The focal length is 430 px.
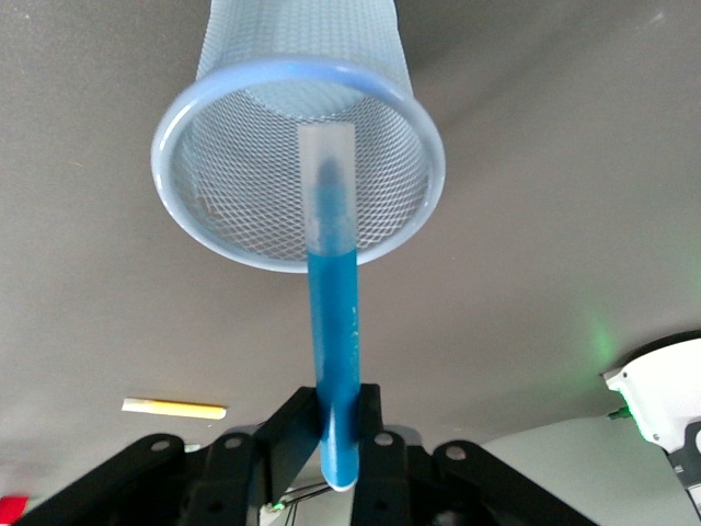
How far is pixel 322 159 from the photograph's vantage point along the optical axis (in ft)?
0.374

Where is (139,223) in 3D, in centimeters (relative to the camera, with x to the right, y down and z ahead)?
(-14.4, -2.8, 28.3)

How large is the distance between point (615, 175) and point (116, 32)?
29.4 centimetres

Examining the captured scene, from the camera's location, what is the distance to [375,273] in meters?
0.349

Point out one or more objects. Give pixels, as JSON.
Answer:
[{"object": "blue cup", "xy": [294, 166]}]

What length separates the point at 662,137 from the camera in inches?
9.95

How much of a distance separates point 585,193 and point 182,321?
35.0cm

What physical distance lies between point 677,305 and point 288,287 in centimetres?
39.8

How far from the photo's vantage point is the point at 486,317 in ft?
1.401

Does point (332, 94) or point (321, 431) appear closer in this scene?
point (321, 431)

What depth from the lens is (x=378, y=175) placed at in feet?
0.582

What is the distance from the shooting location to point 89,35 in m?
0.185

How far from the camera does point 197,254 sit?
0.315 m

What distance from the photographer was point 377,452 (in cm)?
11.2

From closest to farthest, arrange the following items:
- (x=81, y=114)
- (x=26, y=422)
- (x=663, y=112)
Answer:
(x=81, y=114) < (x=663, y=112) < (x=26, y=422)

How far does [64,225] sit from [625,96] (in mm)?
351

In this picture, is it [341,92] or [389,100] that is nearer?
[389,100]

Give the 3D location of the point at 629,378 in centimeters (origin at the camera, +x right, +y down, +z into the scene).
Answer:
(34.7, 14.3, 52.8)
